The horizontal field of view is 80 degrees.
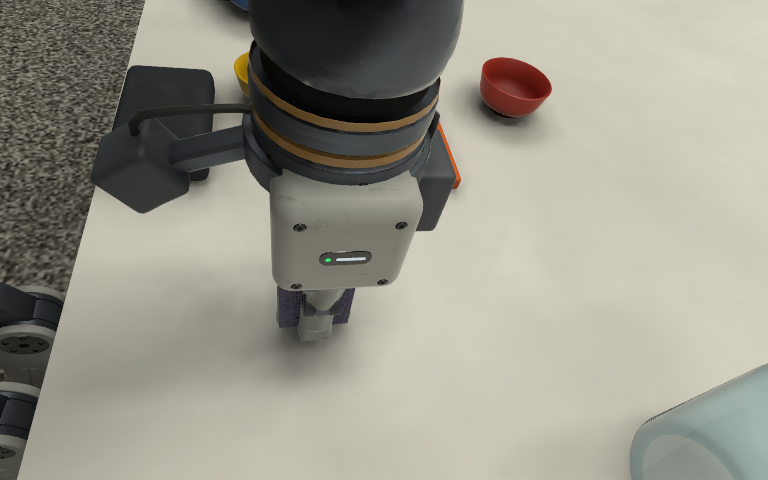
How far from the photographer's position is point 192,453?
245 mm

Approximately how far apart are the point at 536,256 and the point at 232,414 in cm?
25.9

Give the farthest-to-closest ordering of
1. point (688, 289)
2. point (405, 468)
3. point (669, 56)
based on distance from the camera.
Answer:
point (669, 56), point (688, 289), point (405, 468)

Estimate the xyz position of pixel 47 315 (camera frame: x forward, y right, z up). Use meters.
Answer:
(0.750, -0.554, -0.124)

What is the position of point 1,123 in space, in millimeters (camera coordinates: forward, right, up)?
(1521, -1276, 389)

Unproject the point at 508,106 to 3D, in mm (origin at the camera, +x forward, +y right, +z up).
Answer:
(464, 127, 136)

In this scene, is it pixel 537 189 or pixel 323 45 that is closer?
pixel 323 45

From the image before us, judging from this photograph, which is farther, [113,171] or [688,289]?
[688,289]

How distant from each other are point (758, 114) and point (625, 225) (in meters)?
0.370

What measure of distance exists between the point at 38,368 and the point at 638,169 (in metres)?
0.992

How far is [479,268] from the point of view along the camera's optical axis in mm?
360

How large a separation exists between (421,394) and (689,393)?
7.82 inches

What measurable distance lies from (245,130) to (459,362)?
0.708ft

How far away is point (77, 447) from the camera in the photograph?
0.237 m

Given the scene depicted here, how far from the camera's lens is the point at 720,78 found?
660 millimetres

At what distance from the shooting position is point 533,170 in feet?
1.471

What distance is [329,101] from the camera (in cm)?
12.9

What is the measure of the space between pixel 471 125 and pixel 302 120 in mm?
371

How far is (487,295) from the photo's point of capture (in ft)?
1.133

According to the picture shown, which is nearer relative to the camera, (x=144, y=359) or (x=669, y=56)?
(x=144, y=359)

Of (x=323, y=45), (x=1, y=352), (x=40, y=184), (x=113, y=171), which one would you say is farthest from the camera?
(x=40, y=184)

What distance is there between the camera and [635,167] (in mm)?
484

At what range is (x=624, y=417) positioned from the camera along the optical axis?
0.305 metres
